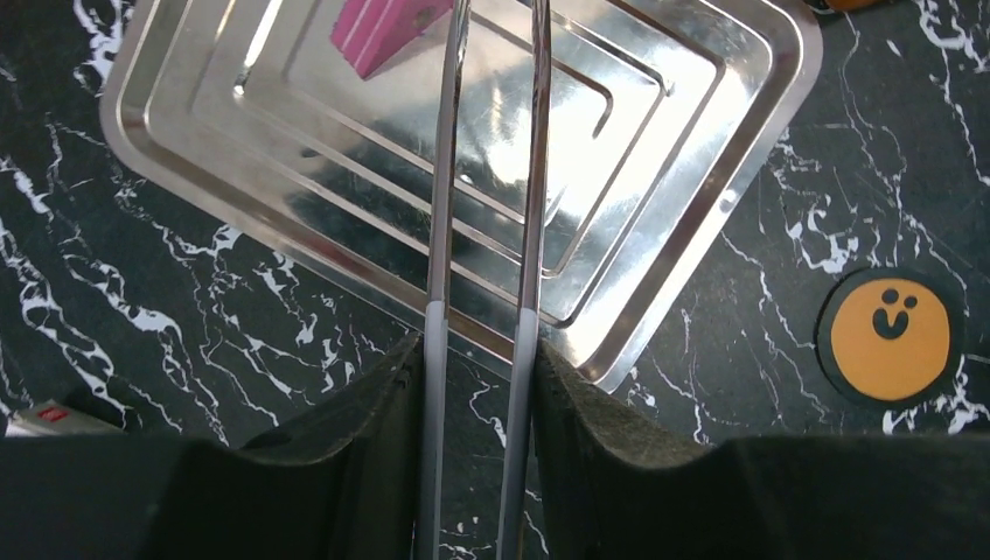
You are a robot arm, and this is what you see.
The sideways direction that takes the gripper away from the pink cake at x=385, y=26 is right.
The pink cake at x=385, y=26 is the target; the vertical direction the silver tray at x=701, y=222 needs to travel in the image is up.
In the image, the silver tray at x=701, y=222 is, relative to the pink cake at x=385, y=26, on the right.
